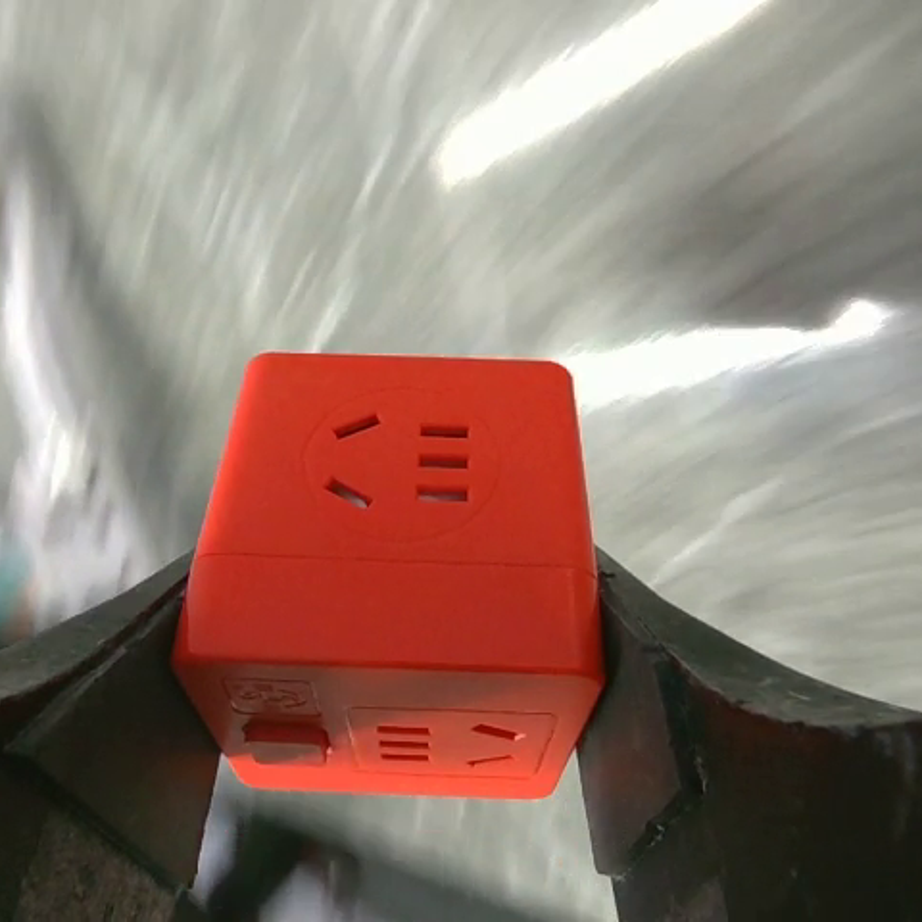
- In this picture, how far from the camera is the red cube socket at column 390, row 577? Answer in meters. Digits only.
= 0.105
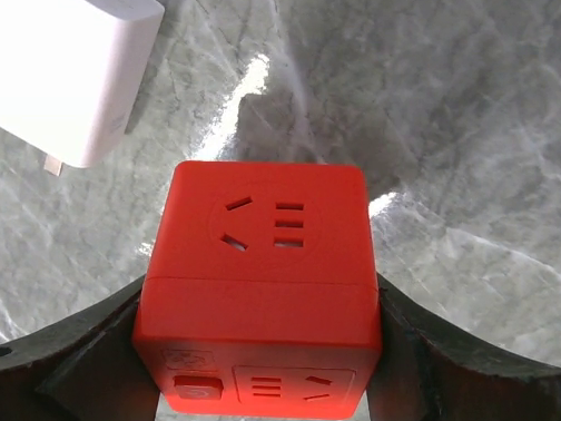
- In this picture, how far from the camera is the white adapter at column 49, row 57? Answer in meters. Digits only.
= 0.130
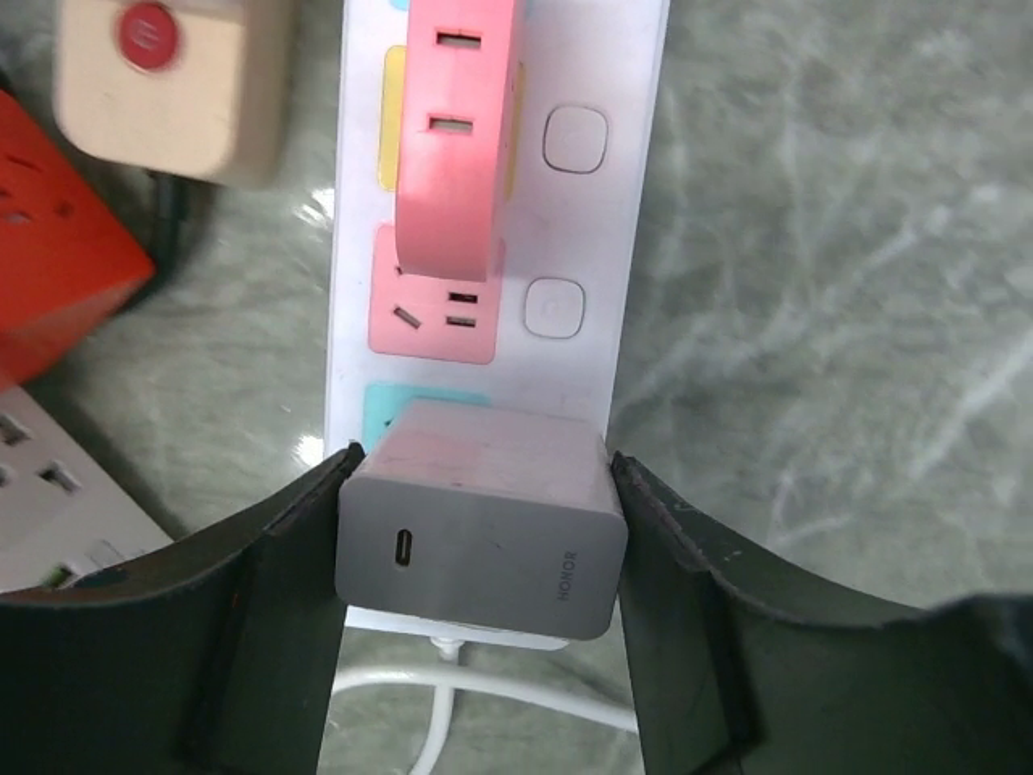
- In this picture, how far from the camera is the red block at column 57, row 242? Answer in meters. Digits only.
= 0.155
